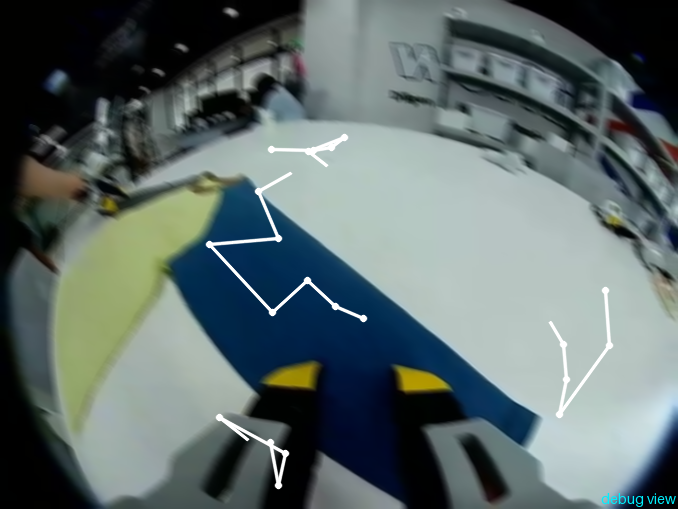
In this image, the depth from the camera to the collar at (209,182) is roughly thirty-three centimetres.
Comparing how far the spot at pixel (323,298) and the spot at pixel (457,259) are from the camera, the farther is the spot at pixel (457,259).
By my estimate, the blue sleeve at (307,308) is fifteen centimetres from the camera.
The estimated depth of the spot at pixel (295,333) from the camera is fourteen centimetres.
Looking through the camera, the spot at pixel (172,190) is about thirty-three centimetres away.
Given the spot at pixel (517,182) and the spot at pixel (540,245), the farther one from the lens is the spot at pixel (517,182).
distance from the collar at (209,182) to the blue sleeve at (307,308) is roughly thirty-four centimetres
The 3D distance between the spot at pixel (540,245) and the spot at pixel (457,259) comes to sixteen centimetres.
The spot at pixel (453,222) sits twenty-five centimetres from the camera.
